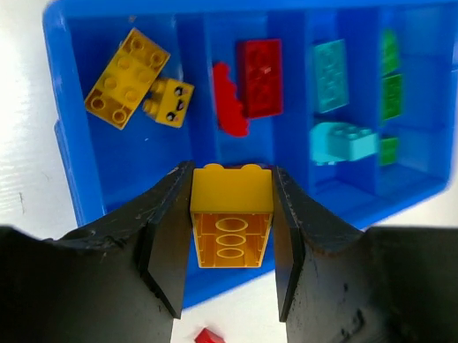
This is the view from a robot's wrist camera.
- Seen from the camera, which direction should I sweep my arm to get from the red lego at (259, 56) over to the yellow lego at (120, 89): left or right?
[a] right [b] left
- [b]
- In the camera image, which way does the gripper travel when it goes straight from the red lego at (259, 56) over to the yellow lego at (120, 89): right or left?
[a] right [b] left
- [b]
